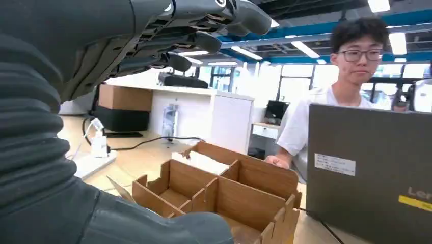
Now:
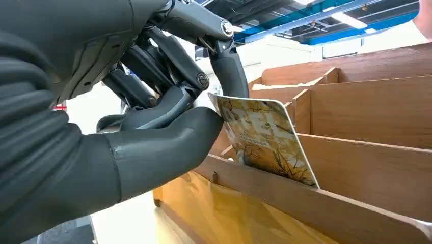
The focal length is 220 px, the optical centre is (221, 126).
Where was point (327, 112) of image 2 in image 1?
[226, 194]
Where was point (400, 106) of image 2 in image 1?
[256, 204]
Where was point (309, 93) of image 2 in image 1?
[217, 181]
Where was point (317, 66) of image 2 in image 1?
[230, 152]
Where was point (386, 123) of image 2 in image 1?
[250, 210]
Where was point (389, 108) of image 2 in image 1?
[252, 203]
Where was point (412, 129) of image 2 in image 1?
[260, 216]
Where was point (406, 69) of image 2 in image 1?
[271, 175]
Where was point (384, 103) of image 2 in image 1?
[250, 200]
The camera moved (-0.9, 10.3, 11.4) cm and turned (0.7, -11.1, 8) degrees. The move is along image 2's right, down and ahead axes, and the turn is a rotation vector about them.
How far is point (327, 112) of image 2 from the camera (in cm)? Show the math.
In image 1: (226, 194)
Lens distortion: small
Corrected for the turn = (226, 194) rotated by (-0.7, 11.1, -8) degrees = (279, 194)
Disparity in y = 194 - 112 = 82 px
Pixels from centre = 194 - 126 = 68 px
Depth = (focal length · move down - pixels from centre · move ahead) / disparity = (220 · 10.3 - 68 · 11.4) / 82 = (2266 - 775.2) / 82 = 1490.8 / 82 = 18.2 cm
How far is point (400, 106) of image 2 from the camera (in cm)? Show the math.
In image 1: (256, 204)
Lens distortion: small
Corrected for the turn = (256, 204) rotated by (-0.7, 11.1, -8) degrees = (313, 203)
Disparity in y = 203 - 106 = 97 px
Pixels from centre = 203 - 126 = 77 px
Depth = (focal length · move down - pixels from centre · move ahead) / disparity = (220 · 10.3 - 77 · 11.4) / 97 = (2266 - 877.8) / 97 = 1388.2 / 97 = 14.3 cm
